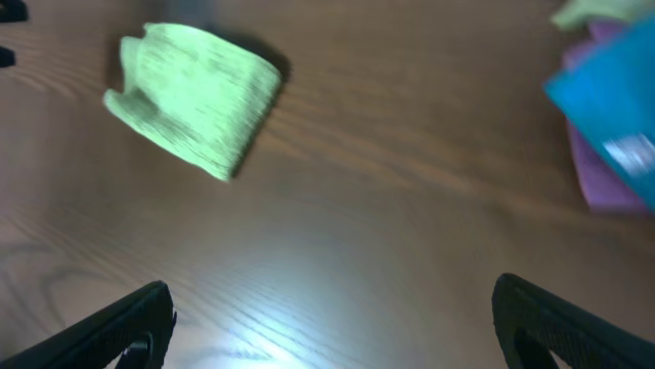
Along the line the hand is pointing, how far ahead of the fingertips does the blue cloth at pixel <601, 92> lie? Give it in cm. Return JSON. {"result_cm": 16.1}
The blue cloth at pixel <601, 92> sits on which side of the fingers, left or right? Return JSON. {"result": "right"}
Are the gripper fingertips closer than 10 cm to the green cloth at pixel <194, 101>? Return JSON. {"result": false}
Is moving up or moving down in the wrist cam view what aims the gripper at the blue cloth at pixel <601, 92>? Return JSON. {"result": "up"}
